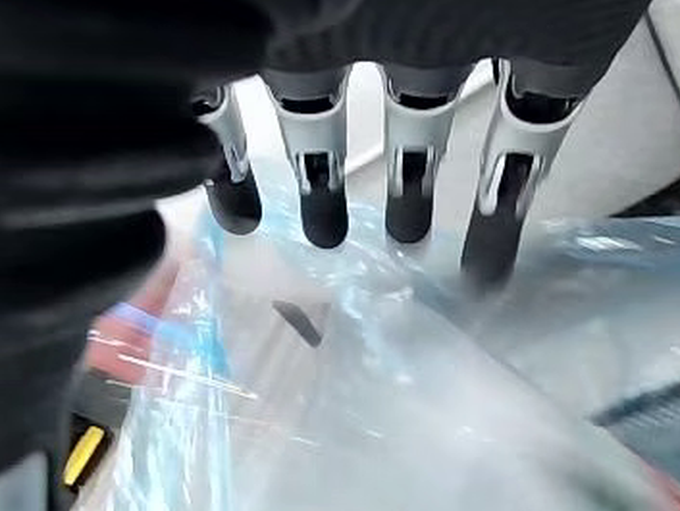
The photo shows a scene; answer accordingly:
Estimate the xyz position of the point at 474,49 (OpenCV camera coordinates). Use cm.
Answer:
(2.0, -3.1, 8.7)

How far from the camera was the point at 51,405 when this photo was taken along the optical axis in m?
0.076

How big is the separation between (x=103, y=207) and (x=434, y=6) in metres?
0.046

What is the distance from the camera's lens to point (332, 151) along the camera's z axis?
0.163m

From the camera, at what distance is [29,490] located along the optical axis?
83 millimetres

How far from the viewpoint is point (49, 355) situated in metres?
0.068

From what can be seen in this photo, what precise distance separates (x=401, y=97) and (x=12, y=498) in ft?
0.352

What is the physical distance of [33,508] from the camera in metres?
0.086

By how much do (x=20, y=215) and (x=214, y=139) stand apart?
2.6 cm

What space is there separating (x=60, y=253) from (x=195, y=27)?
0.091ft

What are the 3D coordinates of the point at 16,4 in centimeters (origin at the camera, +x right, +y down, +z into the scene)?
(-2.5, -1.9, 4.7)

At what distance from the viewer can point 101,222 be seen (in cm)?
6.7

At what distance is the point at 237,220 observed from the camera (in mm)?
178

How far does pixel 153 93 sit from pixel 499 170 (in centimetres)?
11.2

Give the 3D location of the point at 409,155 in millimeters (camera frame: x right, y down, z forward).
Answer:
(19, -28, 160)

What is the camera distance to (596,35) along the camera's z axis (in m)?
0.085

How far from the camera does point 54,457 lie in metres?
0.085

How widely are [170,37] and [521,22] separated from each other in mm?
46
